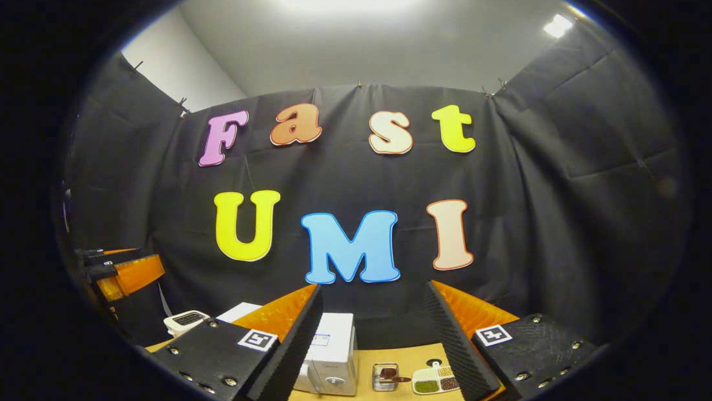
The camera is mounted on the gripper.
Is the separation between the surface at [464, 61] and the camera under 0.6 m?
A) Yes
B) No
B)
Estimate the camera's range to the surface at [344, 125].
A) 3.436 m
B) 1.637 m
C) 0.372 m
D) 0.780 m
D)
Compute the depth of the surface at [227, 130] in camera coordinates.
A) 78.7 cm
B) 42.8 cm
A)
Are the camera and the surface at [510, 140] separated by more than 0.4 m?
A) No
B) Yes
B)
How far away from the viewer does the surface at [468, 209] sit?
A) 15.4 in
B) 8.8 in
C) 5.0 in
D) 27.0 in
D)
